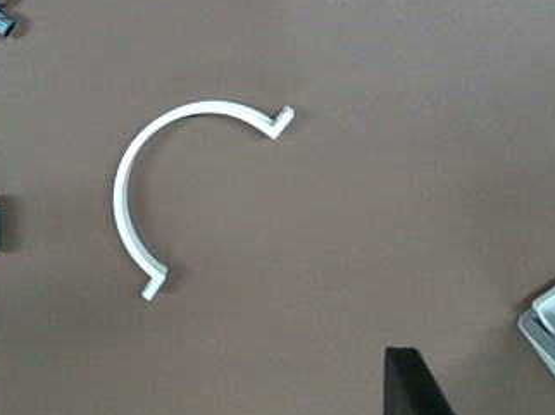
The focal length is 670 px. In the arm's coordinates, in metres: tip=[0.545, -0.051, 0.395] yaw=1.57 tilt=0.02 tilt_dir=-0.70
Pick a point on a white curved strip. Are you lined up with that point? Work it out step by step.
White curved strip: pixel (221, 109)
Spot straight below the gripper: (228, 135)
Offset right in the image ≈ -0.006 m
Offset up in the image ≈ 0.023 m
Image right, in the arm's axes = (cos(yaw), sin(yaw)) = (cos(1.57), sin(1.57)) = (0.001, 1.000)
Image up, in the arm's axes = (-sin(yaw), cos(yaw)) = (-1.000, 0.001)
Move = offset right × image right + offset up × image up = -0.006 × (0.001, 1.000) + 0.023 × (-1.000, 0.001) = (-0.023, -0.006) m
Target = tip + move = (0.545, -0.051) + (-0.023, -0.006) = (0.522, -0.057) m
Length of the move = √((-0.023)² + (-0.006)²) = 0.024 m
Lined up (within 0.02 m)? 0.024 ≥ 0.02, so no
